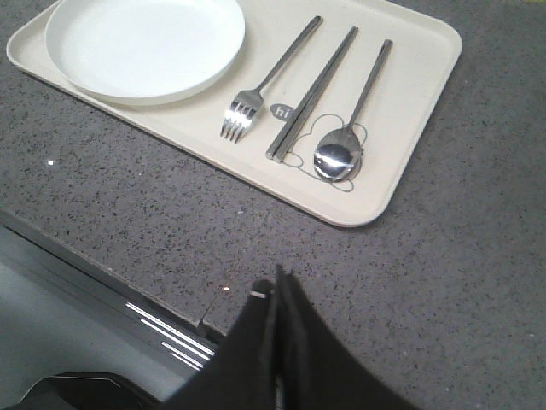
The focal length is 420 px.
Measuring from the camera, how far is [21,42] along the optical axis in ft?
1.320

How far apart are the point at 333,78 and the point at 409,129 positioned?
0.088 m

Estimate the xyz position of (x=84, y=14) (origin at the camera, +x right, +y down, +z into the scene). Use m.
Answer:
(-0.186, -0.180, 0.424)

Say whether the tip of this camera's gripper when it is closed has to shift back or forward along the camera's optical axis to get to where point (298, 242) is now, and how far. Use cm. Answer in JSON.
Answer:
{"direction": "forward", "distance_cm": 20.1}

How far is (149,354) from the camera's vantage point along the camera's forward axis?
0.989 m

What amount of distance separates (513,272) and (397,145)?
0.132 m

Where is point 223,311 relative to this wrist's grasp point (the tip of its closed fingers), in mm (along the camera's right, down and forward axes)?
(-36, 48, 173)

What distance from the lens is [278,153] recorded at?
13.84 inches

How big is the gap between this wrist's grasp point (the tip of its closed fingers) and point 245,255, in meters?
0.195

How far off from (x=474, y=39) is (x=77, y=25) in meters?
0.403

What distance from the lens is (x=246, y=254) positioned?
0.311 meters

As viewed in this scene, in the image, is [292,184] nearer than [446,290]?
No

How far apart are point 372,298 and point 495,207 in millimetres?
131

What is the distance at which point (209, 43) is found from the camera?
1.348ft

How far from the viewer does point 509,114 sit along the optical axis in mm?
390

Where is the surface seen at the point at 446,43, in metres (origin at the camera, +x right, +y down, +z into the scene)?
(0.179, -0.154, 0.431)

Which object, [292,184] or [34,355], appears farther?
[34,355]

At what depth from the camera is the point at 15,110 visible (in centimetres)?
36.9

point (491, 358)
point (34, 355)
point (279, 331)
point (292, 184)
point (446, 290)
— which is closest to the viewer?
point (279, 331)

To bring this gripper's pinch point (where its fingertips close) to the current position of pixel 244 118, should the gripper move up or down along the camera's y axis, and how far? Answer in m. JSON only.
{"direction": "up", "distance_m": 0.098}

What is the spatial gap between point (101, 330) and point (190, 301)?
839mm

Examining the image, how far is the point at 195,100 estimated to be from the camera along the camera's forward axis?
380 mm

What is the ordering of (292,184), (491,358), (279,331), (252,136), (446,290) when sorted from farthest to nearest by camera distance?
(252,136), (292,184), (446,290), (491,358), (279,331)

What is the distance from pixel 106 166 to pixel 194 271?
119mm

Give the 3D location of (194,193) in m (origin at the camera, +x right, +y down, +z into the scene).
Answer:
(-0.060, -0.001, 0.335)

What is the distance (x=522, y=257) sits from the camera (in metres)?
0.318
